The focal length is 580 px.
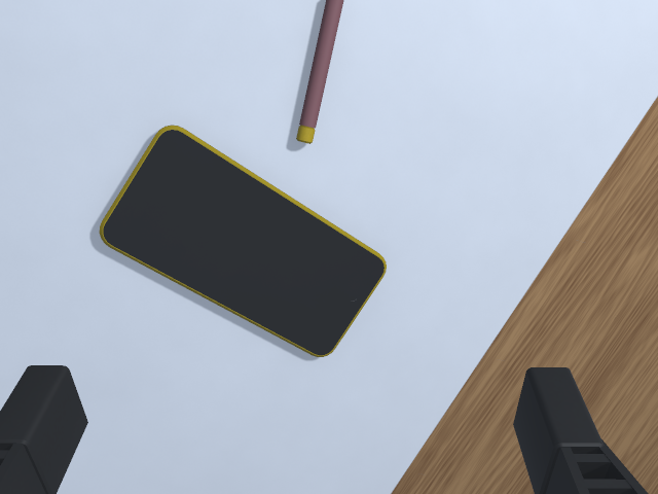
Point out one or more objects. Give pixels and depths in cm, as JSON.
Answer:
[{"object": "phone", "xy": [241, 243], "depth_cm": 31.9}, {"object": "pen", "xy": [319, 70], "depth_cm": 30.6}]

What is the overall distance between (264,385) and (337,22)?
21.1 centimetres

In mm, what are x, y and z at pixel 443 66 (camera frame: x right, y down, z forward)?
(65, -103, 332)

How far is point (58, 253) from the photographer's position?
11.97 inches

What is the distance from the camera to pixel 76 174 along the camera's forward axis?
29.7 centimetres

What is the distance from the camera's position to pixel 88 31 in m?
0.282

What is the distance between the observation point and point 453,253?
36.3cm

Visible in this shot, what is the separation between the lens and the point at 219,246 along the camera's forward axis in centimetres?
31.6

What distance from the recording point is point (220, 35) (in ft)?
0.977

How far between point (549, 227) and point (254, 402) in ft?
0.712

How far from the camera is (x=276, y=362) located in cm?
35.1

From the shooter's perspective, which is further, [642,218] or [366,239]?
[642,218]

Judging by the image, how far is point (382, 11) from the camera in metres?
0.315

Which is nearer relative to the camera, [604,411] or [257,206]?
[257,206]

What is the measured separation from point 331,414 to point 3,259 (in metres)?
0.208

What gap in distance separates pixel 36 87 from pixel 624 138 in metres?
0.344

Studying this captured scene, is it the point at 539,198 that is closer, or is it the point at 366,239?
the point at 366,239

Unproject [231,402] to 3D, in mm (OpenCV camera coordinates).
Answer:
(-58, 94, 350)
